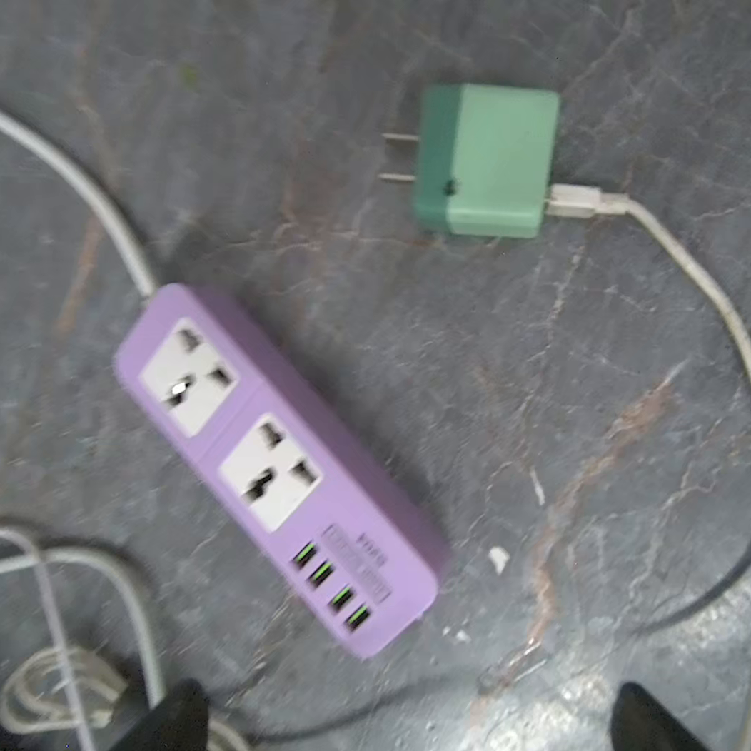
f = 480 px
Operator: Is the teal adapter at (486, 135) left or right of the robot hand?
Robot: right
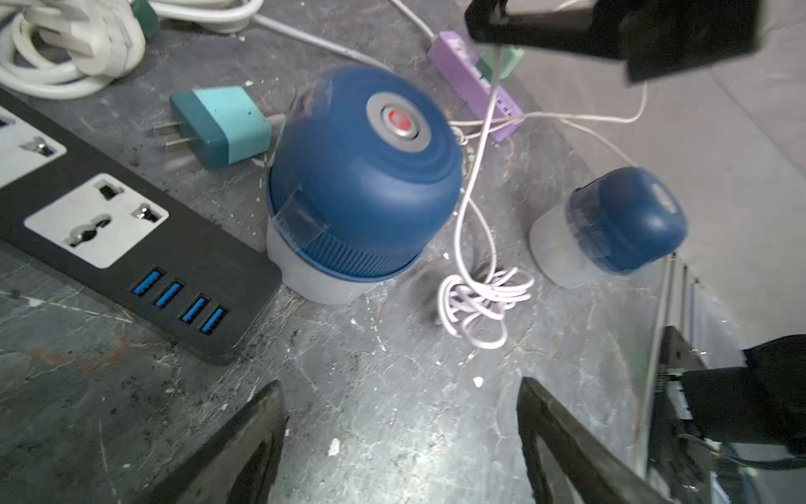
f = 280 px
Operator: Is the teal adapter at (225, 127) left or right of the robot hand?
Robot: left
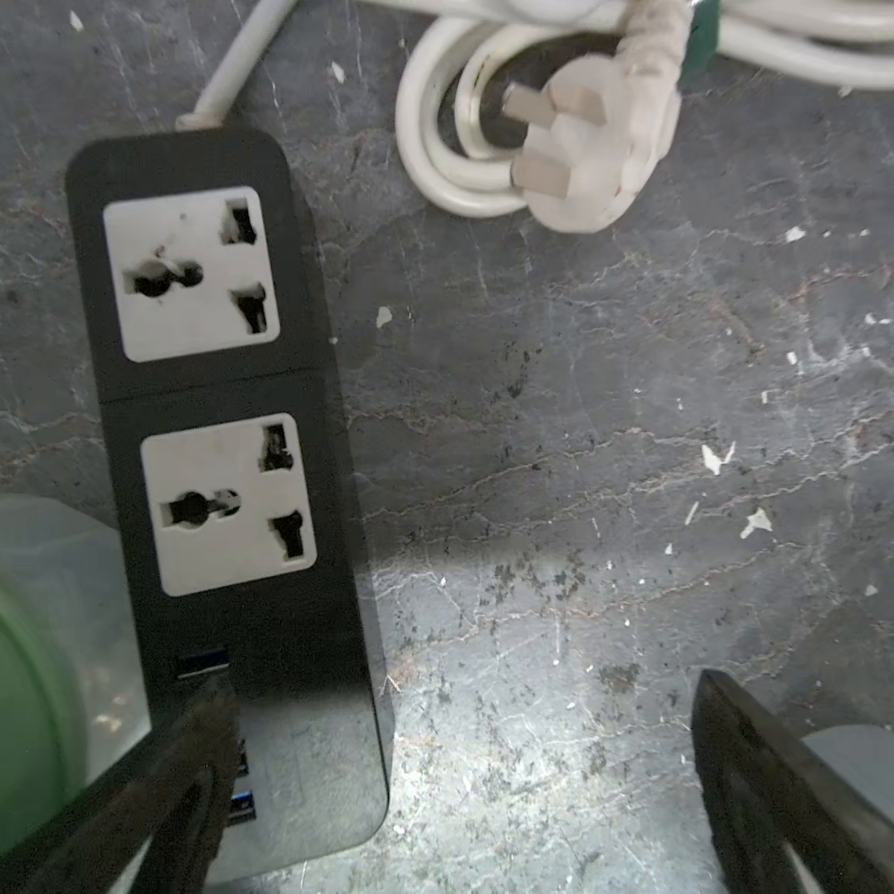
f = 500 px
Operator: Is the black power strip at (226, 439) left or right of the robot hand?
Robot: left
